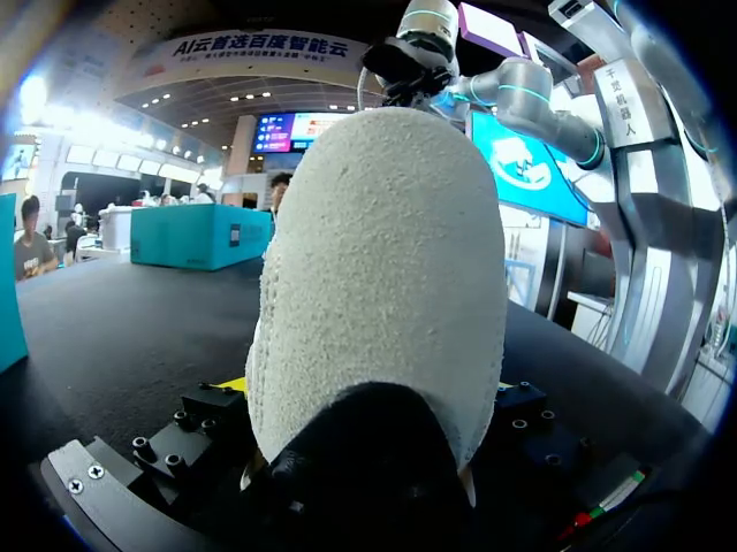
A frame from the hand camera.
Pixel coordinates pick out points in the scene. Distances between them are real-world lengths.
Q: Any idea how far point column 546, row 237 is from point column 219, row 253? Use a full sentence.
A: The actual distance between point column 546, row 237 and point column 219, row 253 is close to 219.3 centimetres.
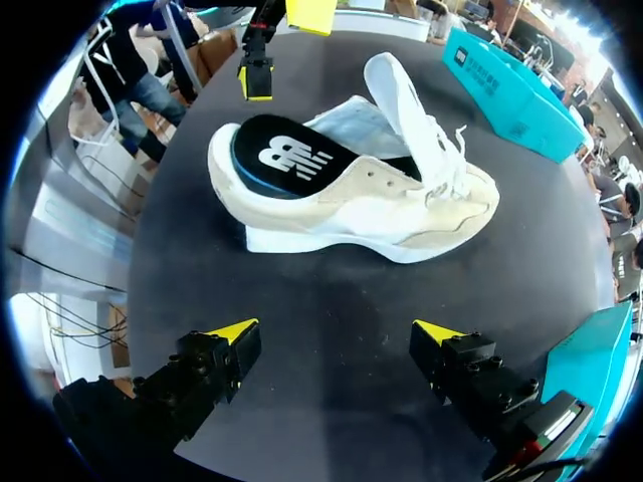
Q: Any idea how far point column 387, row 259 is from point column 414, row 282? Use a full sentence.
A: The actual distance between point column 387, row 259 and point column 414, row 282 is close to 3.8 centimetres.
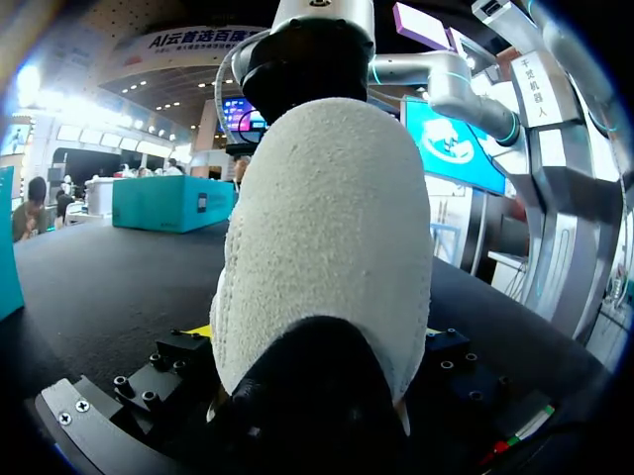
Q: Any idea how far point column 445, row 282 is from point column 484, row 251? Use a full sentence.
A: The actual distance between point column 445, row 282 and point column 484, row 251 is close to 191.4 centimetres.
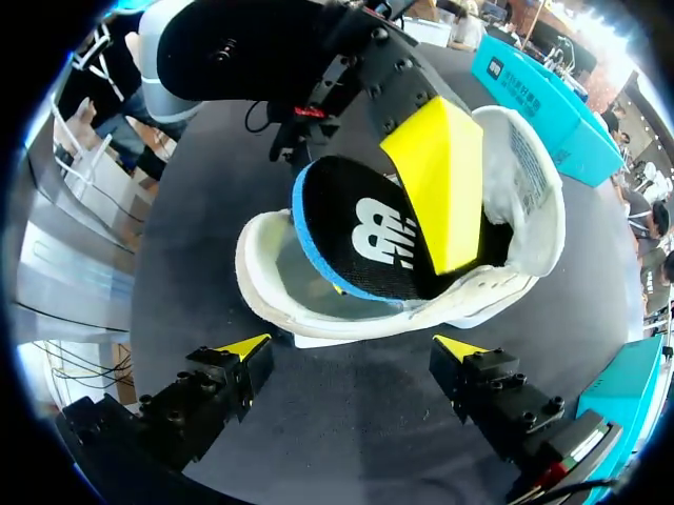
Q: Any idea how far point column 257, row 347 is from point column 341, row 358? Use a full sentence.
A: The actual distance between point column 257, row 347 and point column 341, row 358 is close to 10.7 centimetres.
